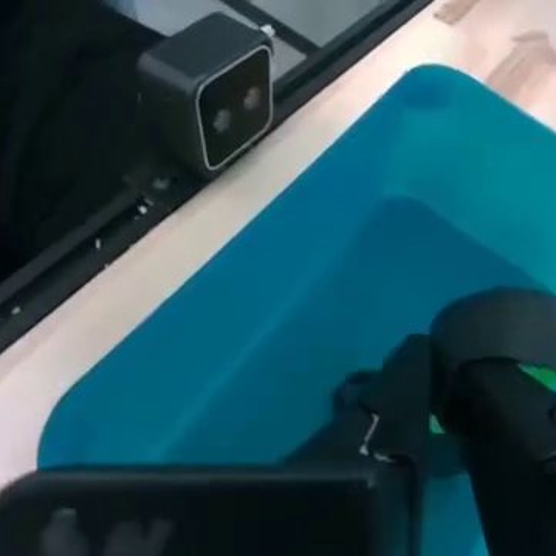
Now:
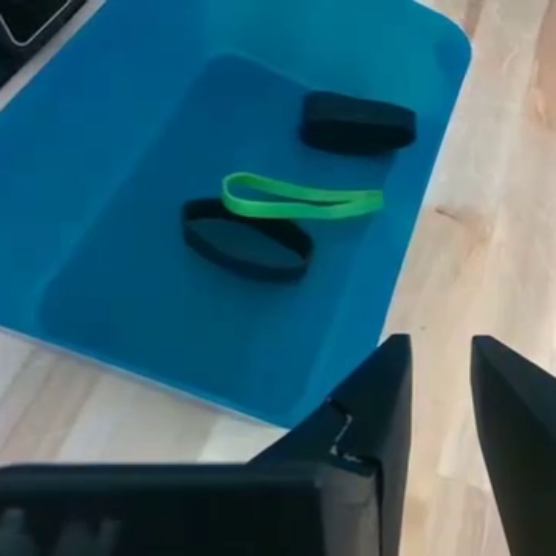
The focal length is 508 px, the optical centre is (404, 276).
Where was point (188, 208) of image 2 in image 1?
[342, 375]
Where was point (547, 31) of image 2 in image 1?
out of view
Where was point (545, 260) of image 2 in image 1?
out of view
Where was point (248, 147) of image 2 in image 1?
[409, 302]
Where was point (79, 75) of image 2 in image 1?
[274, 228]
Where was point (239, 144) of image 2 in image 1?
[400, 297]
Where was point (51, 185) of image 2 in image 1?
[212, 336]
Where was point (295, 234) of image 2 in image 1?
hidden
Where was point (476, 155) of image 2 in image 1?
out of view
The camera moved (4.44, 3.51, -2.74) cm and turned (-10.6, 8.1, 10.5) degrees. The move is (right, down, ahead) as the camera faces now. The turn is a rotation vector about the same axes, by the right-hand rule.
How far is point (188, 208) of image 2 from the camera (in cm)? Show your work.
Same point in image 1: (342, 375)
Lens distortion: small
With the camera's turn undone = (342, 375) rotated by (10.6, -8.1, -10.5) degrees = (280, 298)
Shift in x = 280 − 188 = 92 px
Pixels from centre = 280 − 404 = -124 px
Depth = (focal length × move right − pixels from centre × move ahead) / shift = (508 × 4.44 − (-124) × (-2.74)) / 92 = (2255.52 − 339.76) / 92 = 1915.76 / 92 = 20.8 cm
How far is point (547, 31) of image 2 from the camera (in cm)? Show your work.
Same point in image 1: out of view, so can't triangulate
Estimated depth ≈ 35.4 cm
